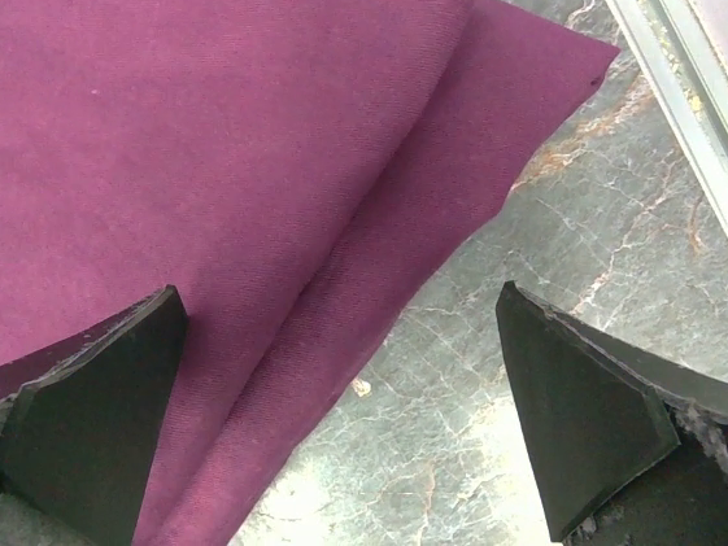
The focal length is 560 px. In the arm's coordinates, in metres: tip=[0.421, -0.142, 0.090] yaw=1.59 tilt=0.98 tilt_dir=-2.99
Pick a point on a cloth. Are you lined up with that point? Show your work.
Cloth: at (219, 110)
Going straight down, the gripper lands at: (347, 298)
Offset right in the picture: about -0.039 m
Offset up in the picture: about 0.056 m
Picture right, in the arm's axes = (cos(yaw), sin(yaw)) = (cos(1.59), sin(1.59)) = (-0.019, 1.000)
Picture up, in the arm's axes = (-sin(yaw), cos(yaw)) = (-1.000, -0.019)
Move = offset right * picture right + offset up * picture up = -0.039 * (-0.019, 1.000) + 0.056 * (-1.000, -0.019) = (-0.055, -0.040) m
Goal = tip + move = (0.421, -0.142) + (-0.055, -0.040) = (0.366, -0.182) m
Length of the move = sqrt((-0.055)^2 + (-0.040)^2) = 0.068 m
Lined up (within 0.02 m)? 0.068 >= 0.02, so no
